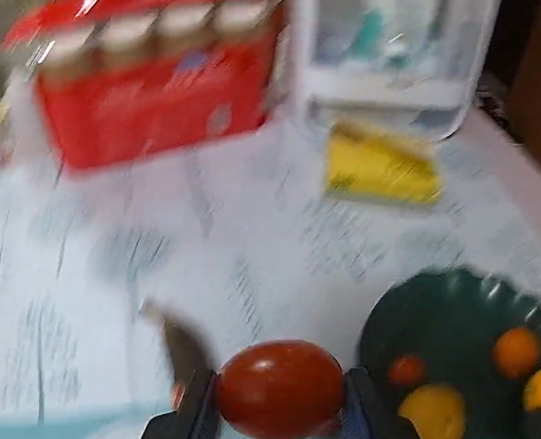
Is distance camera to point x=1, y=27 smaller than 76 centimetres? Format: JSON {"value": true}
Is distance camera to point x=314, y=280 smaller than 93 centimetres? Format: JSON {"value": true}
Is distance camera to point x=244, y=332 smaller than 20 centimetres? Format: JSON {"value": false}
Is distance camera to point x=64, y=423 smaller than 13 centimetres? Format: JSON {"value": false}
Is distance camera to point x=91, y=137 smaller than 82 centimetres? Format: JSON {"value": true}
Is distance camera to point x=320, y=57 smaller than 30 centimetres? Format: JSON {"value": false}
Depth of point x=489, y=106 from the viewer, in centimeters? Format: JSON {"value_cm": 211.8}
